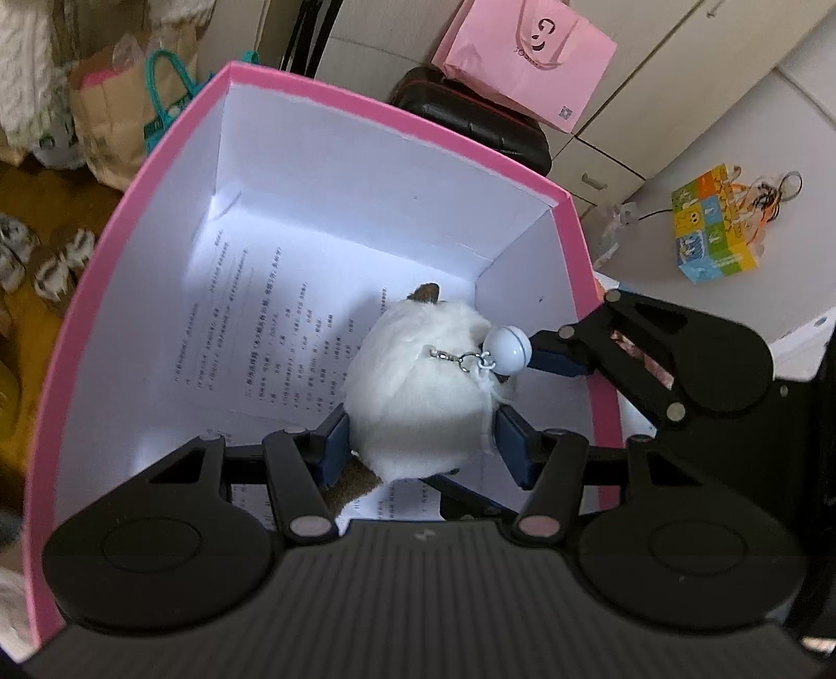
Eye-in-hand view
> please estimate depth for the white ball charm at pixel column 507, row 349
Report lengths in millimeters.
About 140 mm
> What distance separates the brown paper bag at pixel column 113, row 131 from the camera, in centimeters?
About 52.9 cm
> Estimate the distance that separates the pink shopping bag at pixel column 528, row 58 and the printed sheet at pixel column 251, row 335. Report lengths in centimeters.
About 73.1 cm
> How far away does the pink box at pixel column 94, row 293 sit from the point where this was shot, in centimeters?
About 8.6 cm
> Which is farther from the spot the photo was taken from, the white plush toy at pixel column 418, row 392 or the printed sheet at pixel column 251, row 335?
The printed sheet
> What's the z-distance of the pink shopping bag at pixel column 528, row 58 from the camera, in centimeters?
About 61.4 cm
